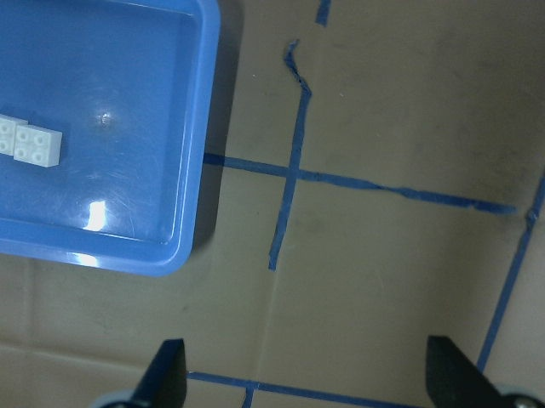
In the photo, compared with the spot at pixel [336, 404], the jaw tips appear higher.
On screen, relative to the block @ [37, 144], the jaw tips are lower.
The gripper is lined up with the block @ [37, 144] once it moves 22.7 centimeters to the left and 9.4 centimeters up.
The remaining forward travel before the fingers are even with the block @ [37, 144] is 20.5 centimeters.
